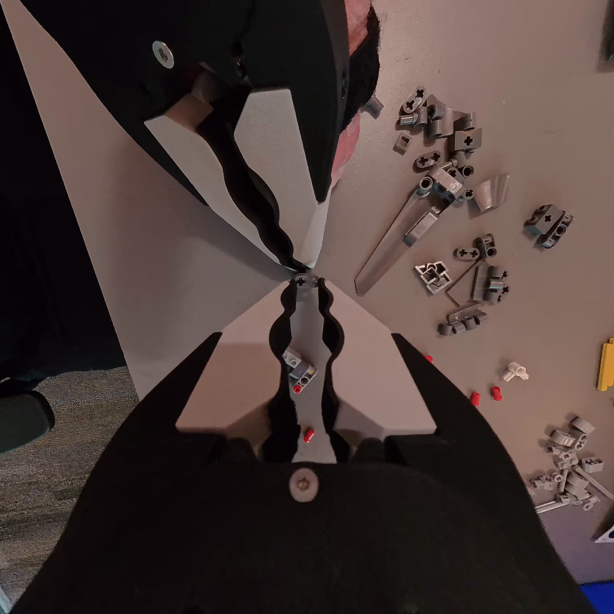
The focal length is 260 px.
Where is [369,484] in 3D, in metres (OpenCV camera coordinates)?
(0.012, 0.034, 0.050)

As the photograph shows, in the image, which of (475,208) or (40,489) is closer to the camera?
(475,208)

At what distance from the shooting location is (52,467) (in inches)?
43.22

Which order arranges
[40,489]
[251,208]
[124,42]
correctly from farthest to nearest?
[40,489]
[251,208]
[124,42]

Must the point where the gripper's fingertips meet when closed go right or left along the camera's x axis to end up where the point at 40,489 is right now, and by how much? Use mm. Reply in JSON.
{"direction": "left", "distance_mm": 1163}

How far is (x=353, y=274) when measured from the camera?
0.176m

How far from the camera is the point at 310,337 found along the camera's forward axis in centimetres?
18.7

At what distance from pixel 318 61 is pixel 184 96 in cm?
5.7

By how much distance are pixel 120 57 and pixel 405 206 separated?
14.6 centimetres

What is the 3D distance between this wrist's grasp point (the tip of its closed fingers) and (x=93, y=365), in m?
0.434

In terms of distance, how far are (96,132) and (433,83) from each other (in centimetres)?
19.8

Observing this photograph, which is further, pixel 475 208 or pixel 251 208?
pixel 475 208

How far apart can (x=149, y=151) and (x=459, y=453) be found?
5.88 inches

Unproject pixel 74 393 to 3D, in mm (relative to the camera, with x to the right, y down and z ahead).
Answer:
(-918, 340, 1016)

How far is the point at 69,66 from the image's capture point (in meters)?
0.141

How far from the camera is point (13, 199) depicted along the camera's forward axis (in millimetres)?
262

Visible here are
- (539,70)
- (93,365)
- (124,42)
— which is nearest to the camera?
(124,42)

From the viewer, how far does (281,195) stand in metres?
0.107

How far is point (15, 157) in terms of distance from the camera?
25.4 centimetres

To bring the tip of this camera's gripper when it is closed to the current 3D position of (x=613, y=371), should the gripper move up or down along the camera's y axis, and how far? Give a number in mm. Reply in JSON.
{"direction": "down", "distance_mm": 64}

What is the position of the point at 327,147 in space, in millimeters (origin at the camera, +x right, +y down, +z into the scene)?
(7, -52, 84)

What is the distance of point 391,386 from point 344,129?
100 millimetres

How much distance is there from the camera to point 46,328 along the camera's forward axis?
32.5 centimetres

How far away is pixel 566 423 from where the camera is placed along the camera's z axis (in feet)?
0.698

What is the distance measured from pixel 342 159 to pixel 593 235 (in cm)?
18.3

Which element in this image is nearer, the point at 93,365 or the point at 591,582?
the point at 591,582

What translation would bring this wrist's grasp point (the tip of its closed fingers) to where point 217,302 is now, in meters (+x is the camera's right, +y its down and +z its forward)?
(-0.062, 0.012, 0.025)
